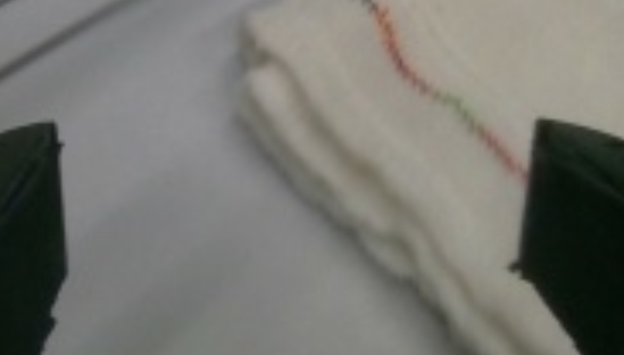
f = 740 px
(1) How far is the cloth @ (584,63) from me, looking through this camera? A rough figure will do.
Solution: 208 millimetres
